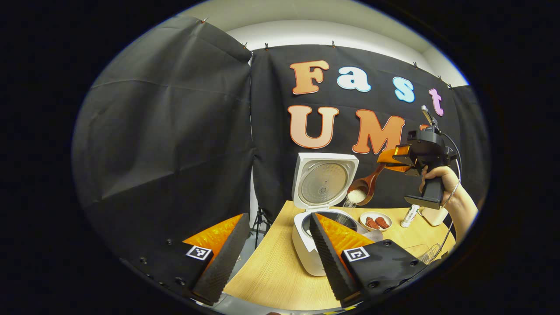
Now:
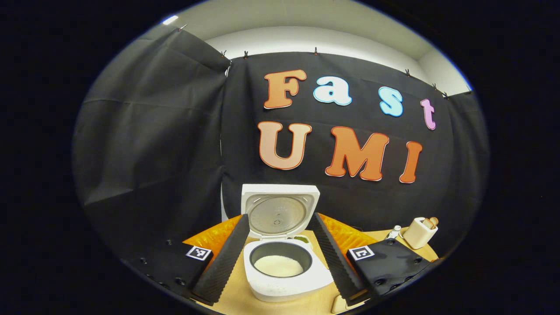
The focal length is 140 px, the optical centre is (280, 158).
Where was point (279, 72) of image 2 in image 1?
[304, 62]
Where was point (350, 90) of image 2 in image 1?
[369, 79]
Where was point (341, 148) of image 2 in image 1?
[365, 128]
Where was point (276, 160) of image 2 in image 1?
[307, 140]
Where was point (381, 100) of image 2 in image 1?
[396, 88]
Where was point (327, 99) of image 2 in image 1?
[350, 86]
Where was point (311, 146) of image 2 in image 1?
[338, 127]
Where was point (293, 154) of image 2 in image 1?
[323, 134]
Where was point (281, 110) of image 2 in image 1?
[309, 95]
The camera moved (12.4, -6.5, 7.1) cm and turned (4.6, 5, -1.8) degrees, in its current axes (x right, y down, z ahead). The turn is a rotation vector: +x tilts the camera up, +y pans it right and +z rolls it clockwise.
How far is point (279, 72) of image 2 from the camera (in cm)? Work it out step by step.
Same point in image 1: (304, 62)
Lens distortion: too large to triangulate
Depth: about 77.9 cm
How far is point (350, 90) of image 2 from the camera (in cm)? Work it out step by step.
Same point in image 1: (369, 79)
Lens distortion: too large to triangulate
Depth: about 69.1 cm
